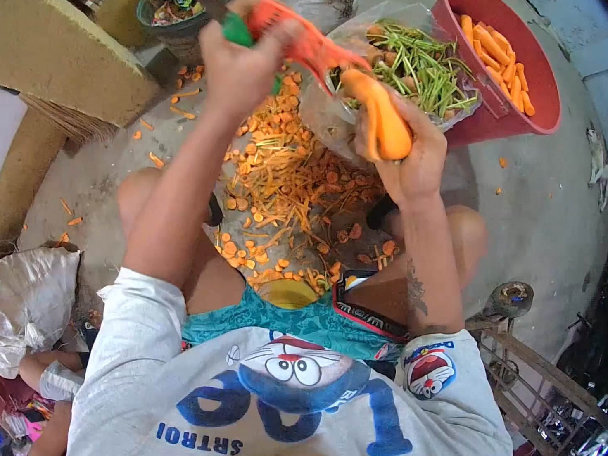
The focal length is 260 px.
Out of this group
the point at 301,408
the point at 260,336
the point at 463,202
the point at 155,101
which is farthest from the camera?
the point at 463,202

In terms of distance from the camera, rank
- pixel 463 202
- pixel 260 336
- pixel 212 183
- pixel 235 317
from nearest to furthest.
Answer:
pixel 212 183 → pixel 260 336 → pixel 235 317 → pixel 463 202

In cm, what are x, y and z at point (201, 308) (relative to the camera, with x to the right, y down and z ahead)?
(-16.1, 12.8, 36.6)

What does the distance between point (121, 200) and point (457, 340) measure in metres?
0.496

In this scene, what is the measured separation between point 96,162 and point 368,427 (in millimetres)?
1146

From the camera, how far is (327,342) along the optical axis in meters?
0.417

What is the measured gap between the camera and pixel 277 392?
209mm

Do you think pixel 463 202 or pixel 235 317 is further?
pixel 463 202

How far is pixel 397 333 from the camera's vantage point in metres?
0.385

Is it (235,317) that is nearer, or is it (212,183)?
(212,183)

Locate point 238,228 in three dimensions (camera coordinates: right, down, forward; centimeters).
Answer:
(-21.8, 0.2, 83.7)

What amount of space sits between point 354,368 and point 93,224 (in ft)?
3.590

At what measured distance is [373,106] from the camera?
208mm

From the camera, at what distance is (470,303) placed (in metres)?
0.985

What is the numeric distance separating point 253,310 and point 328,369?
220 mm

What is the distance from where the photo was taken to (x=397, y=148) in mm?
220

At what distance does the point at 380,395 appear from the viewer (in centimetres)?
22.0

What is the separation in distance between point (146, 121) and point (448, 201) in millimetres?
1183

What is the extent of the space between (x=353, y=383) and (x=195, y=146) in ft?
0.989

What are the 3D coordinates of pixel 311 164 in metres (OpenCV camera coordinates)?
(0.026, -0.209, 0.822)

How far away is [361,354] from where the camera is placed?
0.405 metres

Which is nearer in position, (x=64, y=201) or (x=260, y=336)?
(x=260, y=336)

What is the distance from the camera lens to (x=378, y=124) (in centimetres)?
21.6
